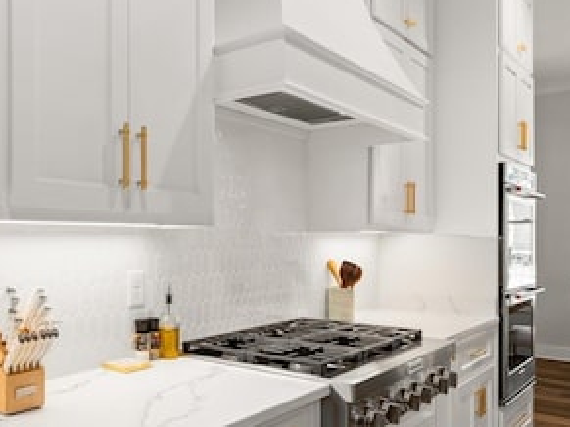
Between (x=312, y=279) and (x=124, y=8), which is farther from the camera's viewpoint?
(x=312, y=279)

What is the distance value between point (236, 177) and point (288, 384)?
1.01 metres

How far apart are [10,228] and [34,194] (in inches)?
14.0

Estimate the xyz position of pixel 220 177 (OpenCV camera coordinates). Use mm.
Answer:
(-258, -138, 2373)

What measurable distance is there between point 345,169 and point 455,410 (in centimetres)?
113

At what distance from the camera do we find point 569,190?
678cm

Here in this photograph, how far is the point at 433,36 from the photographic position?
11.7ft

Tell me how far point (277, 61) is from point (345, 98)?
0.38 meters

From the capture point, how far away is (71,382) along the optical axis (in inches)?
63.1

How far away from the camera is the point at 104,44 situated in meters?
1.44

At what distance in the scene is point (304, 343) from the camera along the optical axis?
2.15 metres

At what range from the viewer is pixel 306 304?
2.89 metres

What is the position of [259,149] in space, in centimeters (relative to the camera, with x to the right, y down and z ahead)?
(-12, -26, 258)

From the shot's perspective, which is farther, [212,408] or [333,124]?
[333,124]

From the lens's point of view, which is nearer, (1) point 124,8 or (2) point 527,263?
(1) point 124,8

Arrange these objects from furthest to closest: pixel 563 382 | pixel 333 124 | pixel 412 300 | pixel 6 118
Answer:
pixel 563 382
pixel 412 300
pixel 333 124
pixel 6 118

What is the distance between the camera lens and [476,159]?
3.41 metres

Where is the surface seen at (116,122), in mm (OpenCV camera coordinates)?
(-412, -222, 1459)

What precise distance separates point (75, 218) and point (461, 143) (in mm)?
2543

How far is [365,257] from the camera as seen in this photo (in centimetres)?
347

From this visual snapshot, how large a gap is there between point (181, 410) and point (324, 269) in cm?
175

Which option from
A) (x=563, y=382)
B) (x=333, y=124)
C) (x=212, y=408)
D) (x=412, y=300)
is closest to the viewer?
(x=212, y=408)

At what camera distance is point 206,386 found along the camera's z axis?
5.34ft
